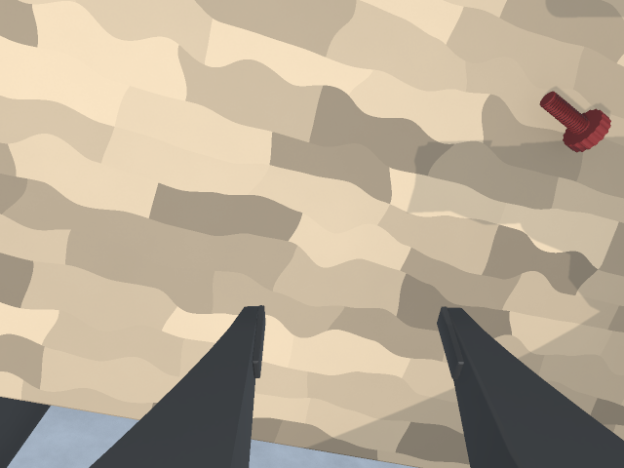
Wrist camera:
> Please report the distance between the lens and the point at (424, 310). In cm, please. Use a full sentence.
The point at (424, 310) sits 22.5 cm from the camera.
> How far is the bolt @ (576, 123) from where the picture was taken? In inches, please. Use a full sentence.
Relative to the camera, the bolt @ (576, 123) sits at a depth of 7.9 in.
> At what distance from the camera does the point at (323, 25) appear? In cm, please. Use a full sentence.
The z-distance from the camera to the point at (323, 25) is 18.8 cm.
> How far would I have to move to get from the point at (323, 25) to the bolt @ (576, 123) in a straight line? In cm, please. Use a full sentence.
In the real scene, the point at (323, 25) and the bolt @ (576, 123) are separated by 11.8 cm, point to point.
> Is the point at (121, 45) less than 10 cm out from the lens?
nope
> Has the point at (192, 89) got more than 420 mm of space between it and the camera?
nope
